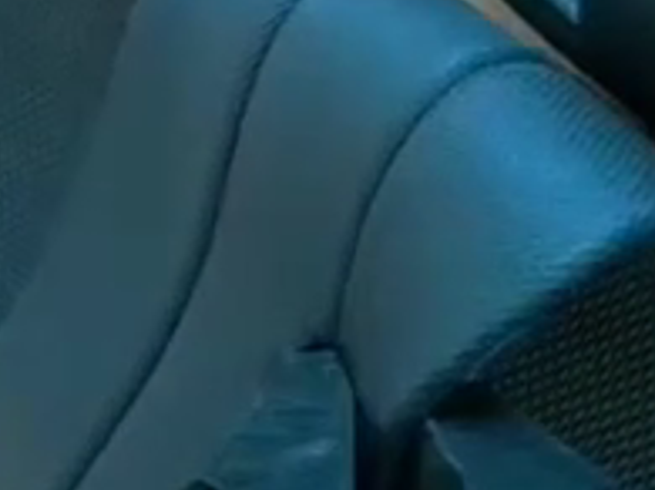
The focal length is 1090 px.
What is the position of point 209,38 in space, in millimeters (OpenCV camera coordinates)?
(-14, -25, 128)

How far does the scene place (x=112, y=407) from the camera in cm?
13.7

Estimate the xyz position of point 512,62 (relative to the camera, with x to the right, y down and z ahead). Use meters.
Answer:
(0.018, -0.019, 0.111)

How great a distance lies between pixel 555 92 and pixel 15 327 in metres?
0.081

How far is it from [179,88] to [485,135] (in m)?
0.043

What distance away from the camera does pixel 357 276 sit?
110 mm

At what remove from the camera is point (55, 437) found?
14.3 centimetres

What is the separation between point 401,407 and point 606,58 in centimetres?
5.7

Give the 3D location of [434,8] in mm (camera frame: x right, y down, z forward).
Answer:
(11, -26, 118)

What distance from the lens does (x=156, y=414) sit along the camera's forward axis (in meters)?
0.133

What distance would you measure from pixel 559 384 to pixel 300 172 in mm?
36

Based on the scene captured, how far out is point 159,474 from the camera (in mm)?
132

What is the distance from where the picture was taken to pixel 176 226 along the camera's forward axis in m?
0.132

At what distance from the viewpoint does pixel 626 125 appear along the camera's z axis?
0.350 ft

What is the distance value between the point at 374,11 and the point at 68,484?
7.3cm

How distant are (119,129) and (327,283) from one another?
0.133 ft

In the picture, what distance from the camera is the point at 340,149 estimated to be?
0.375 feet

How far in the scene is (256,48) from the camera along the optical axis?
123 millimetres
